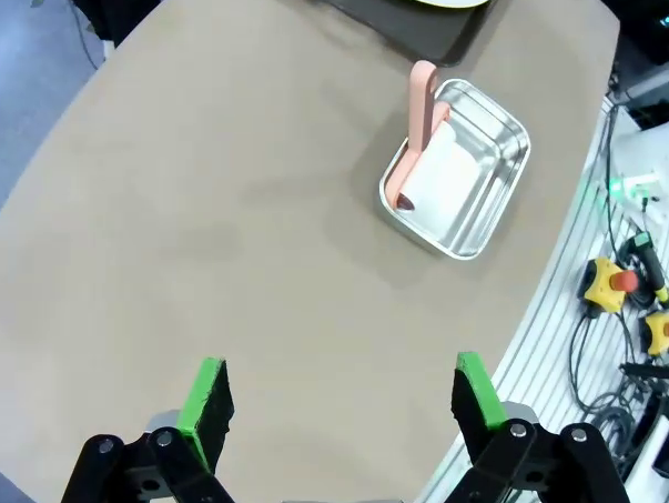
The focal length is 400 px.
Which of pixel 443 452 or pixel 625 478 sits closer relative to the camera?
pixel 443 452

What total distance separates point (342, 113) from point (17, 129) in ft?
4.768

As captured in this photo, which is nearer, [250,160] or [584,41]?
[250,160]

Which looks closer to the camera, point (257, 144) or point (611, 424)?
point (257, 144)

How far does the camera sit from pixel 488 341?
0.444m

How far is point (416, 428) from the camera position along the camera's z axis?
419mm

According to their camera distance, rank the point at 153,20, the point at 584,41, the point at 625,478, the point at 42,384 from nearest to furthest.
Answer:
the point at 42,384, the point at 153,20, the point at 584,41, the point at 625,478

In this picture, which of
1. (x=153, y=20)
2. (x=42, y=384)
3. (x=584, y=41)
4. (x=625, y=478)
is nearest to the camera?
(x=42, y=384)

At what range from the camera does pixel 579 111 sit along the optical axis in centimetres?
51.0

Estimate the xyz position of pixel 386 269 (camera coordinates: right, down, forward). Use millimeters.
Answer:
(56, 19, 430)

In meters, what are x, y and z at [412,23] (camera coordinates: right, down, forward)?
(0.101, -0.298, 0.464)

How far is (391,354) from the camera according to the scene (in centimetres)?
42.2

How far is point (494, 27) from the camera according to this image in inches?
19.49

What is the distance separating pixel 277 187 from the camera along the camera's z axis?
1.365 feet

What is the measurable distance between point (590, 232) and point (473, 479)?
0.755 meters

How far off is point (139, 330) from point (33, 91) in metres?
1.447

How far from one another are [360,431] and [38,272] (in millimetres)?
396

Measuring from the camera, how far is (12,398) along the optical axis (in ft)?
1.102

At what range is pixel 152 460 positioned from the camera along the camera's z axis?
0.292 ft

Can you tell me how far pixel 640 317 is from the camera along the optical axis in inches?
26.55

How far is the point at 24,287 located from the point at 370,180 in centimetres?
40.8

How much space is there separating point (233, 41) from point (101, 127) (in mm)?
182

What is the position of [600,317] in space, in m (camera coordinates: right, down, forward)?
(0.513, 0.126, 0.653)
